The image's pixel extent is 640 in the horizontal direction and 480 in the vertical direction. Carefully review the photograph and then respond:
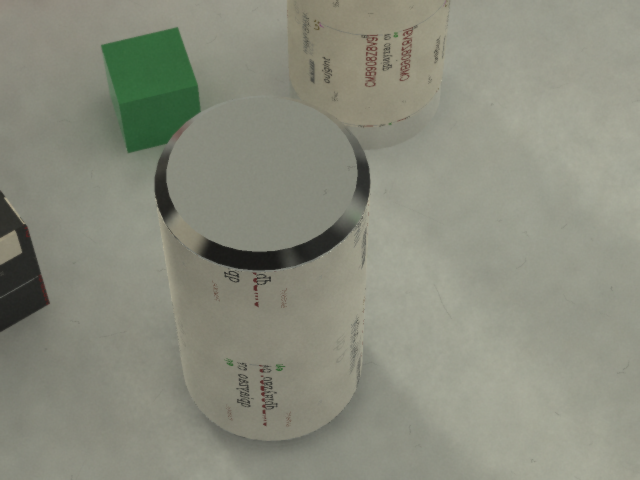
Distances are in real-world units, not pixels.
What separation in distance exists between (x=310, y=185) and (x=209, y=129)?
3.8cm

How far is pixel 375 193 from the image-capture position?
59.9 centimetres

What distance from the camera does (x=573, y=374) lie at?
21.78 inches

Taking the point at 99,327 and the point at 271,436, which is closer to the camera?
the point at 271,436

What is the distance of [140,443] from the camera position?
538mm

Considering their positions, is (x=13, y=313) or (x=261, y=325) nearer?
(x=261, y=325)

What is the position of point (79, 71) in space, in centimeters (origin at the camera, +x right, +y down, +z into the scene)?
(-10.2, -7.1, 63.4)

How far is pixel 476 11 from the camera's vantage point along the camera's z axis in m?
0.652

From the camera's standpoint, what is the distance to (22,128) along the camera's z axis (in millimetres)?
617

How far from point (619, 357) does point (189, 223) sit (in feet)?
0.639

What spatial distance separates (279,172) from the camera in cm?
45.3

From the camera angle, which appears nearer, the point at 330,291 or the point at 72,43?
the point at 330,291

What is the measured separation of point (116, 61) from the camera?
23.43 inches

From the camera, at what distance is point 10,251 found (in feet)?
1.738

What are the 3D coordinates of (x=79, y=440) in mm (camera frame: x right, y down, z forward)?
(-87, 72, 538)

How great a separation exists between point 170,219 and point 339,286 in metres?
0.058

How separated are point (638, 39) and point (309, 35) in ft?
0.527
